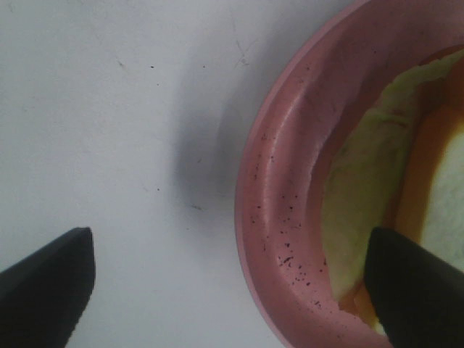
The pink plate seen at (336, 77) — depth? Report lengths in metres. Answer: 0.172 m
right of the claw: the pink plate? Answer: Yes
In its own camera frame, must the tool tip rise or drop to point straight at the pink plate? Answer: Up
